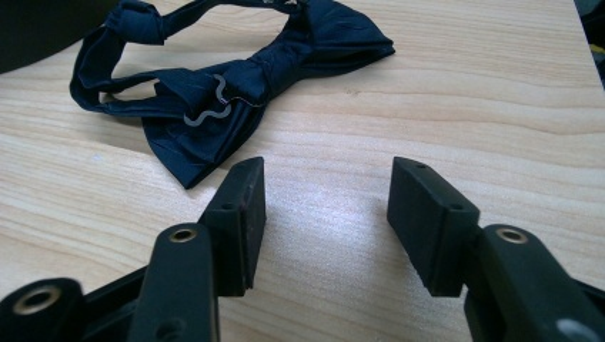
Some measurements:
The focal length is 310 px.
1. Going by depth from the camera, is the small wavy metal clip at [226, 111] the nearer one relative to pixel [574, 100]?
yes
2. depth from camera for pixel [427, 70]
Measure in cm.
The camera sees pixel [427, 70] at a depth of 14.6 centimeters.
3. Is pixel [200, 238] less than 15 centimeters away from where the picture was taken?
yes
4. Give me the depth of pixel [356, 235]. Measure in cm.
Measured from the camera, pixel [356, 235] is 10.7 centimeters away.
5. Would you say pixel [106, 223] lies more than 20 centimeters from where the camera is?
no
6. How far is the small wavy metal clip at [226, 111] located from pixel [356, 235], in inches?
Pixel [356, 235] lies at a distance from the small wavy metal clip at [226, 111] of about 2.6 inches.
